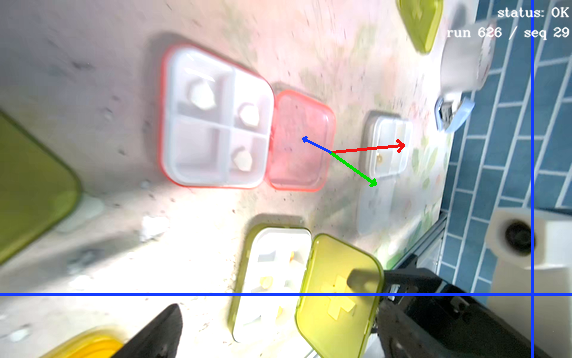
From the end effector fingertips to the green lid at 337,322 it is 11 centimeters.
